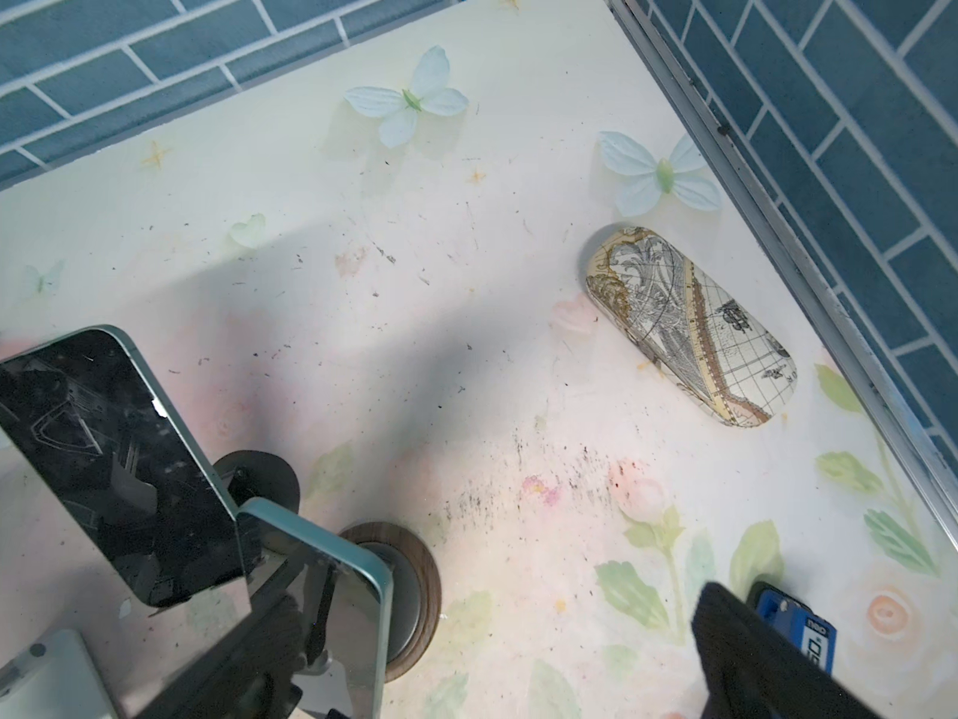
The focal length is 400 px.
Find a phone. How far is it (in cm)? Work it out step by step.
Location: (75, 398)
Edges: (63, 504), (184, 425)
Span in the image = sqrt((184 - 63)^2 + (504 - 425)^2) = 145 px
True span: about 7.4 cm
Distance = focal length * true span / span in the image = 400 * 7.4 / 145 = 20.4 cm
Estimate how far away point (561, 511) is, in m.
0.29
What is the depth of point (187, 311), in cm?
34.9
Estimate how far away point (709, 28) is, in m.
0.38
